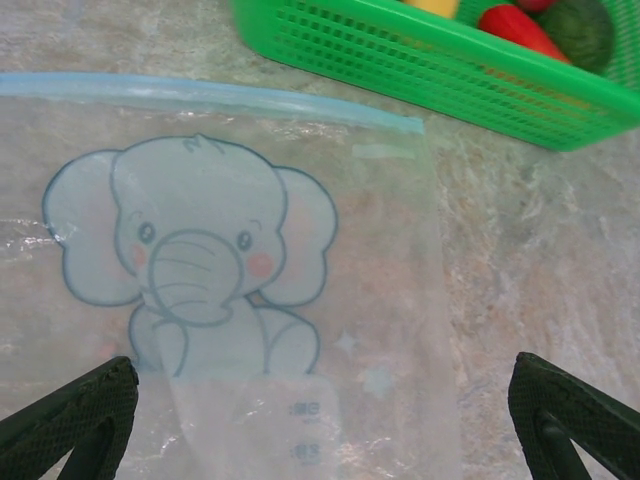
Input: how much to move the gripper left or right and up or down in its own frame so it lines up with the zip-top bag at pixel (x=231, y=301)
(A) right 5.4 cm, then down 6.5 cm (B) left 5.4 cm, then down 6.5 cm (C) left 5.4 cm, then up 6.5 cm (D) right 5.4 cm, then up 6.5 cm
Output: B
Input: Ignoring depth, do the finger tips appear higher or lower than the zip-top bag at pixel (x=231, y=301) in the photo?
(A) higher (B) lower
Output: B
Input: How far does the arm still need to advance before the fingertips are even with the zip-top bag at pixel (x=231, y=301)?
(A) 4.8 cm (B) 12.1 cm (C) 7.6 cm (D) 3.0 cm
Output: B
